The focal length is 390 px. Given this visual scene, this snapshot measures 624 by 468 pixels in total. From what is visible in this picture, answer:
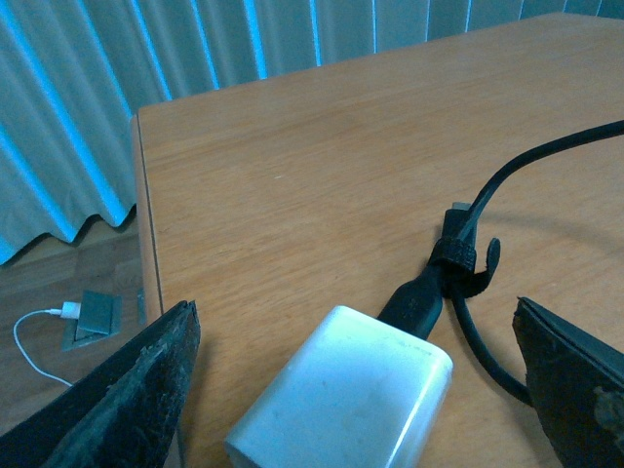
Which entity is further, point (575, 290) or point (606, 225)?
point (606, 225)

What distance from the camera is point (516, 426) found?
0.10 m

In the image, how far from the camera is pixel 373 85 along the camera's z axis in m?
0.34

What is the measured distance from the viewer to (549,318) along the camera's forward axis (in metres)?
0.09

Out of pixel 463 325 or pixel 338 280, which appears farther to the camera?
pixel 338 280

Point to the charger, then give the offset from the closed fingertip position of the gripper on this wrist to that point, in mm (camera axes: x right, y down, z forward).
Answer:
[342, 396], offset (-2, 15, -11)

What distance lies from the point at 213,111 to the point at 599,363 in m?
0.32

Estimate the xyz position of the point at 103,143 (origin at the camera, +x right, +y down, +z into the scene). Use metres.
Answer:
(-0.546, -0.251, 1.015)

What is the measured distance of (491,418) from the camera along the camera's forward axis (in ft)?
0.35

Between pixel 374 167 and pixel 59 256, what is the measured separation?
1134 mm

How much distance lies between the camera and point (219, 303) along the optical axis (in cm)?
15.0

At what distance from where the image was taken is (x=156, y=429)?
0.272 ft

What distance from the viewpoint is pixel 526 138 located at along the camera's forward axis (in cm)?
23.2

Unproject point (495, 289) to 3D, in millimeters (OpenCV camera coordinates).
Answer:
(68, 18, 143)

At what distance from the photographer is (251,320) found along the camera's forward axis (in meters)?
0.14

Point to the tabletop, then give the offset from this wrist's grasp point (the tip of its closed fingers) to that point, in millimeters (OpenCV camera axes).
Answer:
[292, 166], offset (-20, -66, 135)

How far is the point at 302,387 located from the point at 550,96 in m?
0.29

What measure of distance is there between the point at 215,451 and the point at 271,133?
222 millimetres

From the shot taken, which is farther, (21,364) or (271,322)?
(21,364)
